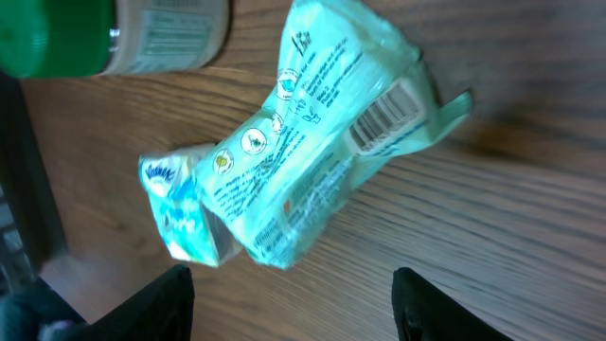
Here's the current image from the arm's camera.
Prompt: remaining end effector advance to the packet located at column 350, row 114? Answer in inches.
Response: roughly 1.5 in

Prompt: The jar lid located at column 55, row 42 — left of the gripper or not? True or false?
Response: true

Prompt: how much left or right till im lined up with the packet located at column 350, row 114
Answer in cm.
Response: 1.8 cm to the right

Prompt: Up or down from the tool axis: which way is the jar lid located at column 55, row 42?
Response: up

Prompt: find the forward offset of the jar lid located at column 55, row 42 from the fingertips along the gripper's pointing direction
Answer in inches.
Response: roughly 1.5 in

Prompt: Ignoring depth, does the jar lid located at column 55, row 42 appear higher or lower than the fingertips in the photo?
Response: higher

